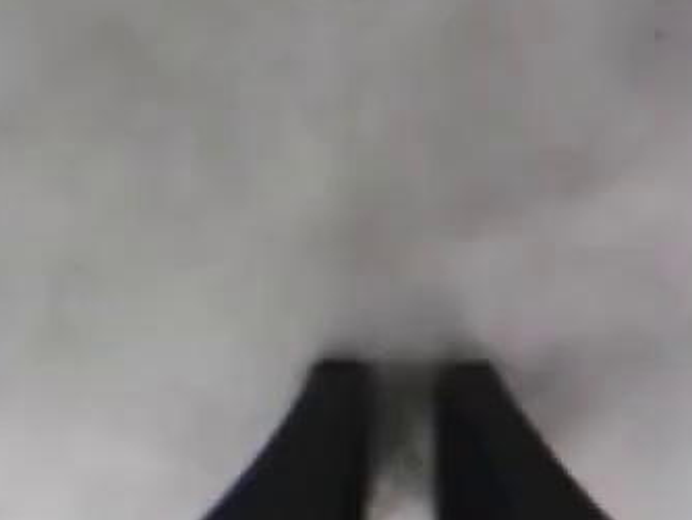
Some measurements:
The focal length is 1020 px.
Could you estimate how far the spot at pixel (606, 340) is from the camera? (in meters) 0.120 meters
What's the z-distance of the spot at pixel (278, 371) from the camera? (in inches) 4.8 inches
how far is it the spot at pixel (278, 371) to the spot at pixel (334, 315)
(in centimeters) 1.0 centimeters
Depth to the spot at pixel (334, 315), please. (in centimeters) 11.9 centimeters
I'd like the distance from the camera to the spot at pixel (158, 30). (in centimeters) 10.5 centimeters
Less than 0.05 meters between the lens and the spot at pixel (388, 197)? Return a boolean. False
